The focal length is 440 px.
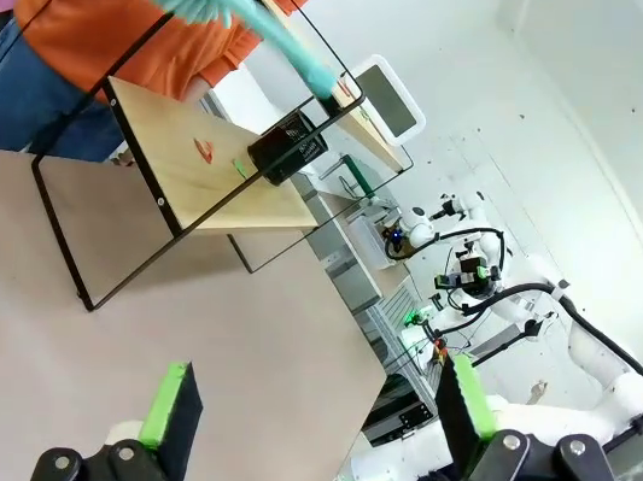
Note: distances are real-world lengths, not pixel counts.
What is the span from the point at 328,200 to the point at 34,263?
6.074ft

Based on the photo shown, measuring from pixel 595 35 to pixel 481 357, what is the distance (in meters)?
2.186

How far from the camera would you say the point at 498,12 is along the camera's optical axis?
330.7 centimetres

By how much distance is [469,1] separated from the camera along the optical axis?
9.873 feet

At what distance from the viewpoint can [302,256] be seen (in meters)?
1.101

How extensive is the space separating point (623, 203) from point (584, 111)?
886 millimetres

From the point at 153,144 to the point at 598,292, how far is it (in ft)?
12.926

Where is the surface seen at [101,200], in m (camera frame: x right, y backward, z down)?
(-0.301, -0.549, -0.056)

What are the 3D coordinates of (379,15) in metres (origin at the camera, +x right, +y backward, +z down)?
(0.426, -2.837, -1.611)

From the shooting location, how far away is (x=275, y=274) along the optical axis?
2.975 feet

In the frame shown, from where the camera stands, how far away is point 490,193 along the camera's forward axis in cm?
357.3

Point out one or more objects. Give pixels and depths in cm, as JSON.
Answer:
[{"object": "shelf", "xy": [176, 146], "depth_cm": 46.5}]

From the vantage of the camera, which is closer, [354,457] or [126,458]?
[126,458]

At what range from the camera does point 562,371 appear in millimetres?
3405

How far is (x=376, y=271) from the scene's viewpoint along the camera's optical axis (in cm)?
220.8

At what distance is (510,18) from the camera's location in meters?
3.204

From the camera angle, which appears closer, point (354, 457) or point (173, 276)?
point (173, 276)

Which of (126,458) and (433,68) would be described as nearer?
(126,458)
